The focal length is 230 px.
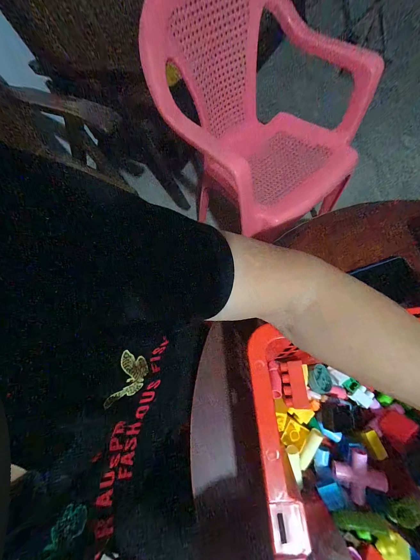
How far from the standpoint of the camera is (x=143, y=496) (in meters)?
0.321

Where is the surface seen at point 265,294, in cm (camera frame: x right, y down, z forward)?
(4.5, 1.2, 19.2)

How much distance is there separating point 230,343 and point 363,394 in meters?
0.200

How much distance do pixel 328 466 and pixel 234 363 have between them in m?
0.172

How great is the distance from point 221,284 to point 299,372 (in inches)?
7.69

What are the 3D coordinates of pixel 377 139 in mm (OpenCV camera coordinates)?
(537, -450, 751)

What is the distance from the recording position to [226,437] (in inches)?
13.60

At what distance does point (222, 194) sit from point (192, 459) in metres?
0.609

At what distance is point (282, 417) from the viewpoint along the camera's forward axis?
306 mm

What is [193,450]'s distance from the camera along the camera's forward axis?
0.343 m

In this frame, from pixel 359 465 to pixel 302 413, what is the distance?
0.079m

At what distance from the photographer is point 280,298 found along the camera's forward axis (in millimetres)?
195

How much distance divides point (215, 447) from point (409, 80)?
0.999m

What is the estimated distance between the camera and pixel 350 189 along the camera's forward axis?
0.904 meters

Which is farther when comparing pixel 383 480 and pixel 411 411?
pixel 411 411

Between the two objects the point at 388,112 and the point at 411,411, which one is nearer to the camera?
the point at 411,411

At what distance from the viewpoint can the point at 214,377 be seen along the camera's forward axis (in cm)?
37.7

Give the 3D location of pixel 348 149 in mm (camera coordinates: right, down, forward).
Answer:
(441, -415, 747)

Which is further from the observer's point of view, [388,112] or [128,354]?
[388,112]

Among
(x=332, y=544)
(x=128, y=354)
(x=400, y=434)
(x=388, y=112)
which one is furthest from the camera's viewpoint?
(x=388, y=112)

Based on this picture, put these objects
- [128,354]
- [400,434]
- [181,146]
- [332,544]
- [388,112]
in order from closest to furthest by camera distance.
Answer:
[128,354] → [332,544] → [400,434] → [181,146] → [388,112]

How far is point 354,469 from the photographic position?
0.946 feet

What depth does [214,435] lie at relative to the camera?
13.72 inches
